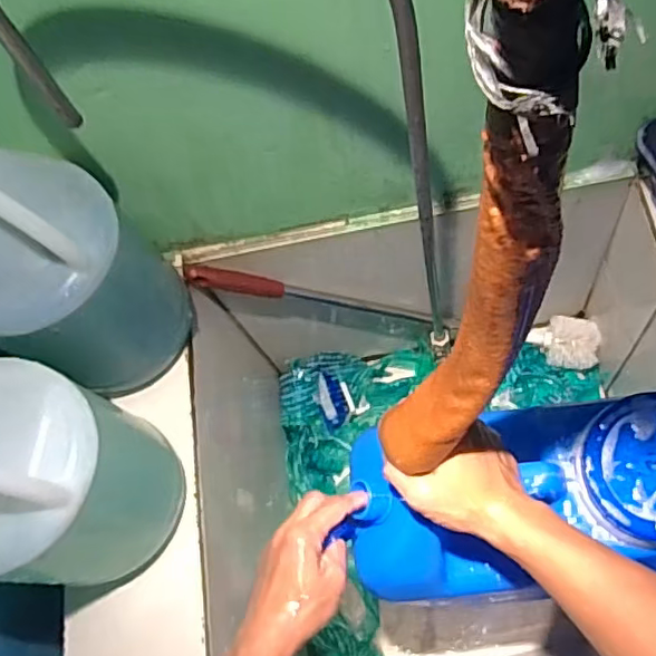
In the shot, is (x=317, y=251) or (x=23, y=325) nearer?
(x=23, y=325)

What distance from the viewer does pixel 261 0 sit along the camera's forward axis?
0.486 meters

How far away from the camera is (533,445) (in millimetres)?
545

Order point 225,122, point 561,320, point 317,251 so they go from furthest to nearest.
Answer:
point 561,320, point 317,251, point 225,122

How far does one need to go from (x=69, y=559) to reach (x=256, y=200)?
14.62 inches

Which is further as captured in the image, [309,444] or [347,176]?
[309,444]

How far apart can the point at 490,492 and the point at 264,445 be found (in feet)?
1.856

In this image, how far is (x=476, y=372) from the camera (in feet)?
1.213

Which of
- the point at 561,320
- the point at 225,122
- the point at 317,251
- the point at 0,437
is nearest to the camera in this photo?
the point at 0,437

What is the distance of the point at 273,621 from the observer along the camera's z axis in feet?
1.525

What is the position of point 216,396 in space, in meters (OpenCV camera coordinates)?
(-0.148, 0.103, 0.960)

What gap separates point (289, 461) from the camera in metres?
0.964

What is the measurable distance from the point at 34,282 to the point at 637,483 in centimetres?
48.0

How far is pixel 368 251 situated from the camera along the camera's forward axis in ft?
2.757

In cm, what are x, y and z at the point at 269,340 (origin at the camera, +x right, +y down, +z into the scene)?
(-7.5, 2.3, 96.6)

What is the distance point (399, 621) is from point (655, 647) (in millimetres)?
584

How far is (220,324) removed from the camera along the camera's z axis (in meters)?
0.946

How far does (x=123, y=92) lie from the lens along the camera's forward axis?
1.779 ft

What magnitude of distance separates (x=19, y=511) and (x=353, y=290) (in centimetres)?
49.5

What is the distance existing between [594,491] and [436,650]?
19.15 inches

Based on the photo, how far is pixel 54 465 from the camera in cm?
45.6

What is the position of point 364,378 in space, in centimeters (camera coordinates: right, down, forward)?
(6.3, 8.0, 97.7)

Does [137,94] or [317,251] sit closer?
[137,94]
